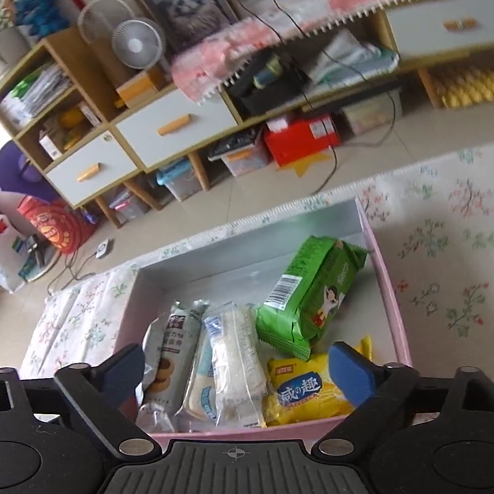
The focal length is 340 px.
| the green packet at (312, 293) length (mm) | 100 |
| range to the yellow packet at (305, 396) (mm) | 217 |
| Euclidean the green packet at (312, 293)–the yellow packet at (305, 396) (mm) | 75 |
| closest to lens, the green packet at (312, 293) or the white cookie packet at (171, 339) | green packet |
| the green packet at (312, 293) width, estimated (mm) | 52 |
